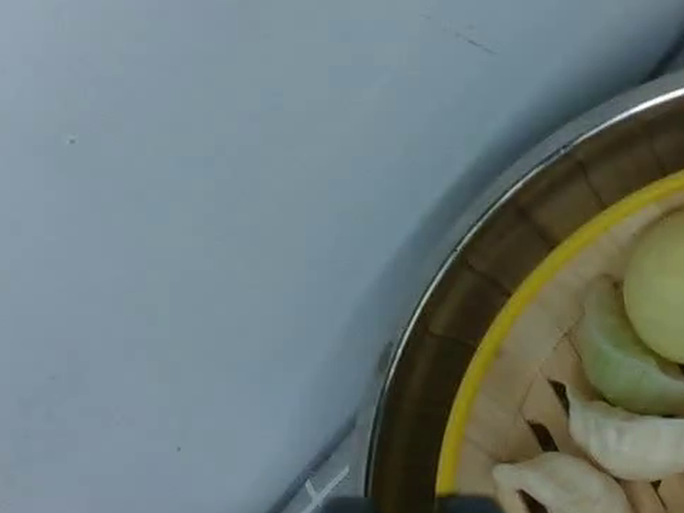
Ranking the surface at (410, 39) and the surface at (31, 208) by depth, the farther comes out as the surface at (410, 39).
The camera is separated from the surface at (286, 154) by 352 millimeters.
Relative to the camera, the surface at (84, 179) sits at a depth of 302 millimeters.
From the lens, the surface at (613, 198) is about 417 millimeters away.
